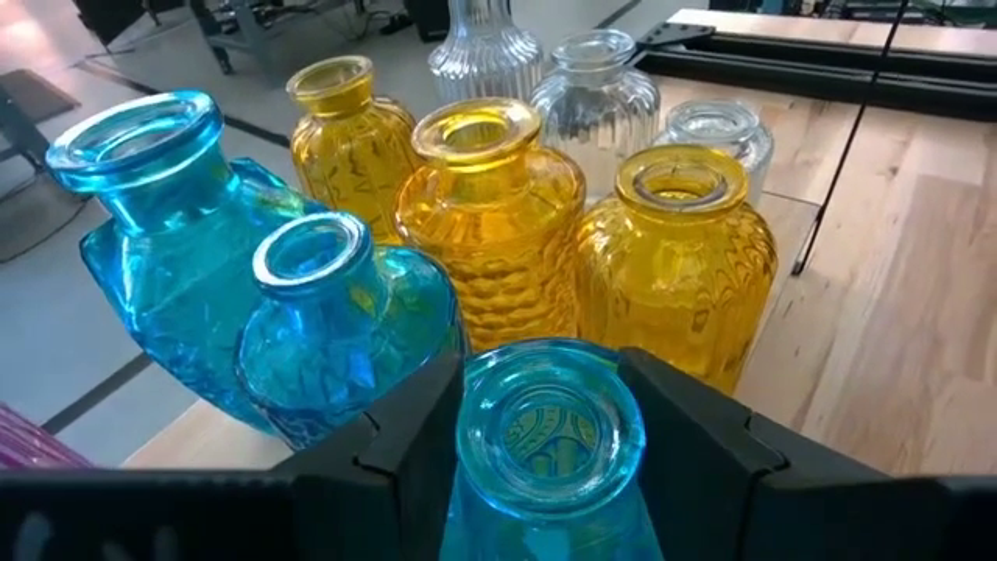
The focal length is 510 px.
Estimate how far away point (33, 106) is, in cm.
302.5
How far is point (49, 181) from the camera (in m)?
2.436
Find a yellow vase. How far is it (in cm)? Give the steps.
Pixel: (676, 243)
Edges: (585, 219), (768, 290)
Size in the image = √((768 − 585)² + (290 − 219)²) = 196 px
Real size ≈ 5.9 cm
Distance from the camera = focal length × real size / size in the image = 510 × 5.9 / 196 = 15.4 cm
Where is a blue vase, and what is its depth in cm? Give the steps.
Pixel: (195, 204)
Edges: (123, 323), (270, 174)
Size in the image = √((270 − 123)² + (323 − 174)²) = 209 px
Real size ≈ 6.4 cm
Distance from the camera = focal length × real size / size in the image = 510 × 6.4 / 209 = 15.6 cm
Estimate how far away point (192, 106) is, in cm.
15.0
